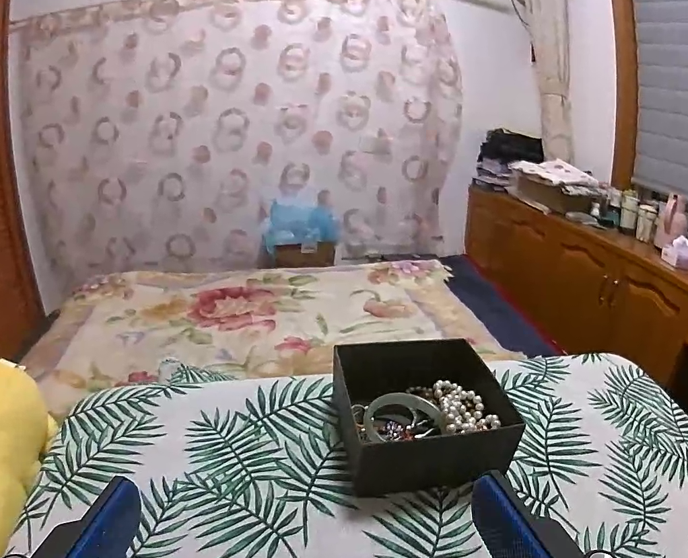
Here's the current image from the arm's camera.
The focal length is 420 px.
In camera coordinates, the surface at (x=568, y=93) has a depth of 6.2 feet.
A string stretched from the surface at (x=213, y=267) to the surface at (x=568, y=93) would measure 7.2 feet.
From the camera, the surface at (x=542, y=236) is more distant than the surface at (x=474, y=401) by 4.7 feet.
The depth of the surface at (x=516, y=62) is 6.9 feet.
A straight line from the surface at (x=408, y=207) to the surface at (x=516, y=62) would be 3.9 feet long.
